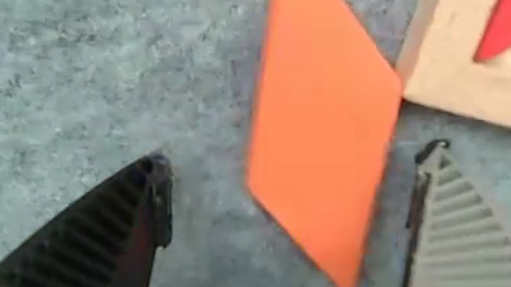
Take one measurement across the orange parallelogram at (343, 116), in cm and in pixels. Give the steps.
True span ≈ 2.6 cm
Edge pixels: (256, 104), (394, 123)
Span in the image = √((394 - 256)² + (123 - 104)²) = 139 px
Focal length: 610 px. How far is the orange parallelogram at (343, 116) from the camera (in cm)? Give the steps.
Distance from the camera = focal length × true span / span in the image = 610 × 2.6 / 139 = 11.4 cm
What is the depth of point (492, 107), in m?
0.111
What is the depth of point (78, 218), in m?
0.104
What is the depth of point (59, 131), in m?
0.126
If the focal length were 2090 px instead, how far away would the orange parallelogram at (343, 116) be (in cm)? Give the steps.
Distance from the camera = focal length × true span / span in the image = 2090 × 2.6 / 139 = 39.1 cm
